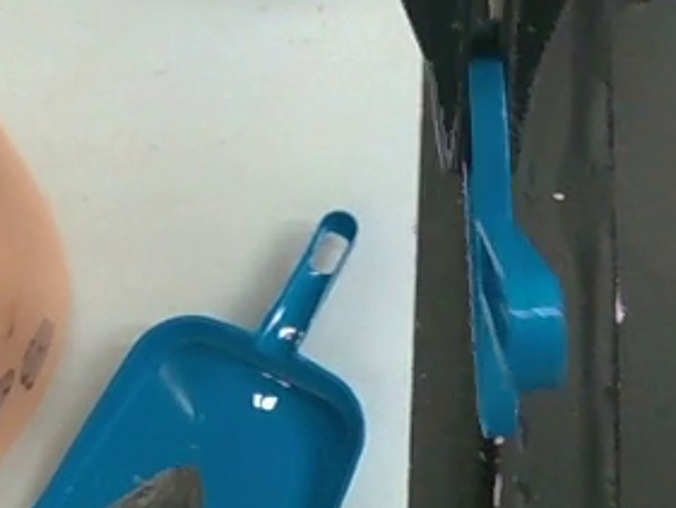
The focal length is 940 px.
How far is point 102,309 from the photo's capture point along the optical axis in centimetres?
46.6

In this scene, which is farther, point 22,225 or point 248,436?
point 248,436

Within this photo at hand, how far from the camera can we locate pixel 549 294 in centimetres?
13.4

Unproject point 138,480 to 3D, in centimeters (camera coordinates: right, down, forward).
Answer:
(-9.0, 10.4, 43.8)

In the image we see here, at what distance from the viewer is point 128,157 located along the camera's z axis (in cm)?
48.9

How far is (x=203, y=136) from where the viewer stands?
1.616 feet

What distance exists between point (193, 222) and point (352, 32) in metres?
0.133

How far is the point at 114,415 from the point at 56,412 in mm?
27

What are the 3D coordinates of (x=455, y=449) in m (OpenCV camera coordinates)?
(0.057, 0.095, 0.448)

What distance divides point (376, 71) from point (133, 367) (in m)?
0.196

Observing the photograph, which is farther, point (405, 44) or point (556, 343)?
point (405, 44)

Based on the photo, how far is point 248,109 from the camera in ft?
1.631

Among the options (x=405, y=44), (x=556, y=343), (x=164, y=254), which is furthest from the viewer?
(x=405, y=44)

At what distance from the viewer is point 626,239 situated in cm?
47.0

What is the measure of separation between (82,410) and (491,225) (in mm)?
323

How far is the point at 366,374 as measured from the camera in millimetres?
455

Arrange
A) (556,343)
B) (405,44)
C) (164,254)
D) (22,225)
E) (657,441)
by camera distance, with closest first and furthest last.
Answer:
1. (556,343)
2. (22,225)
3. (657,441)
4. (164,254)
5. (405,44)

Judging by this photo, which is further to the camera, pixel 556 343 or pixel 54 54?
pixel 54 54

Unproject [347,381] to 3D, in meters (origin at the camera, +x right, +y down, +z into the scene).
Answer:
(0.005, 0.062, 0.454)

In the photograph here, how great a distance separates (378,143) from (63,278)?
166 millimetres

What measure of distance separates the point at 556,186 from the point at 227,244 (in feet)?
0.556

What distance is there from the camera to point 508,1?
199 millimetres

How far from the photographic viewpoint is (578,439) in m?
0.441
